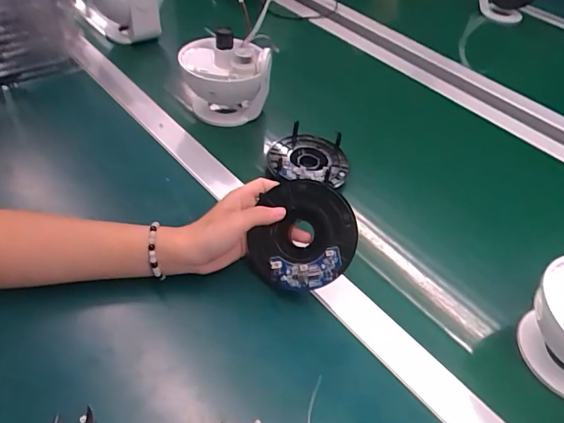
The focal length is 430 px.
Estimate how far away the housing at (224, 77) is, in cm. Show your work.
Endpoints: (224, 28), (224, 126)
Physical size ≈ 13.4 cm
Size in pixels = 126 − 28 = 98 px
Depth = focal length × physical size ÷ size in pixels = 430 × 13.4 ÷ 98 = 58.8 cm
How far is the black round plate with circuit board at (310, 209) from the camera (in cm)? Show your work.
Endpoints: (247, 234), (358, 234)
Physical size ≈ 10.5 cm
Size in pixels = 358 − 247 = 111 px
Depth = focal length × physical size ÷ size in pixels = 430 × 10.5 ÷ 111 = 40.7 cm
